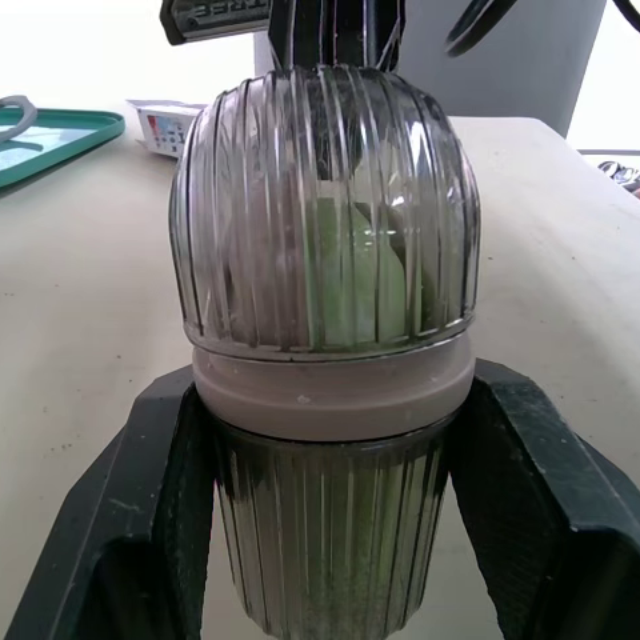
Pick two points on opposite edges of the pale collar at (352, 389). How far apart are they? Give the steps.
Physical size ≈ 3.7 cm
Endpoints: (202, 398), (471, 382)
Apparent size = √((471 - 202)² + (398 - 382)²) = 269 px
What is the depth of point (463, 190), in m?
0.068
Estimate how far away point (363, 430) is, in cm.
6.6
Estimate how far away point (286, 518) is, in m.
0.076
